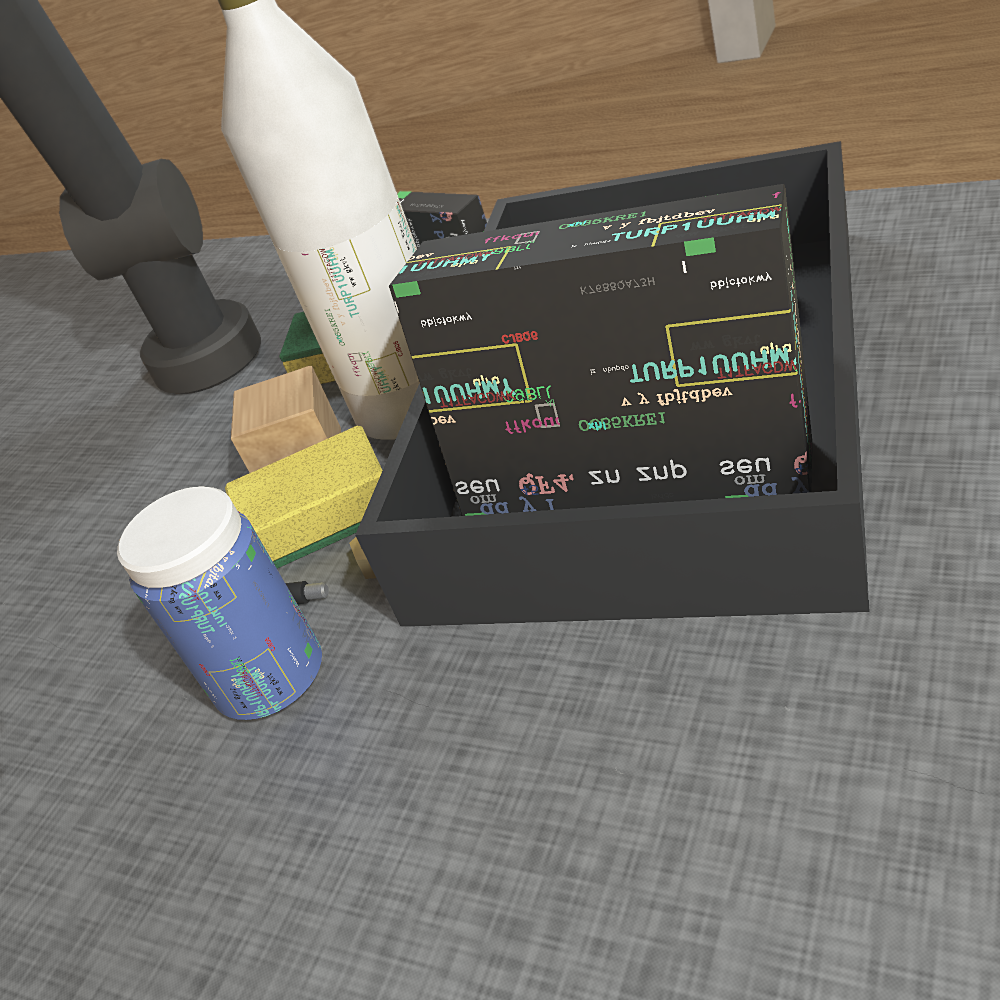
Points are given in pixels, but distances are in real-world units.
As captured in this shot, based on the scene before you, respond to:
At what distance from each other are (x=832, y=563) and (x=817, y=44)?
2789mm

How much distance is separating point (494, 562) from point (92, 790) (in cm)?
26.0

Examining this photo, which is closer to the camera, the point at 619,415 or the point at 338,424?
the point at 619,415

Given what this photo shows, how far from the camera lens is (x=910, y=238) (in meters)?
0.789

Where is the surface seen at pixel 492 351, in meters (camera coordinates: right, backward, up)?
(-0.004, -0.594, 0.082)

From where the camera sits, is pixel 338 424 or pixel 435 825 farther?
pixel 338 424

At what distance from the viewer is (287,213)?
0.668 meters

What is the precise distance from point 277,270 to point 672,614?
2.079 feet

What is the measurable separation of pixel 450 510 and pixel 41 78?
0.408 meters

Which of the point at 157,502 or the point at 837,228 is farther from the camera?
the point at 837,228

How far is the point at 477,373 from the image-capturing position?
605 mm

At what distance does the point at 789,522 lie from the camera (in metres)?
0.516

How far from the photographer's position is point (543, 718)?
1.814 feet

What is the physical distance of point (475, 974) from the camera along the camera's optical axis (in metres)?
0.461

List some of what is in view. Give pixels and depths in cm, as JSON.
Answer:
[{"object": "plug", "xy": [307, 591], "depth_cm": 66.3}, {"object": "jar", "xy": [220, 602], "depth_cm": 54.8}]

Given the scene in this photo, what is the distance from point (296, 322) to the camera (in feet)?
2.901

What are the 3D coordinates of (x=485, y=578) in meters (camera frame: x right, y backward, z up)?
(-0.008, -0.588, -0.043)

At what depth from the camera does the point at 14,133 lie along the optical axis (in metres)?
3.521
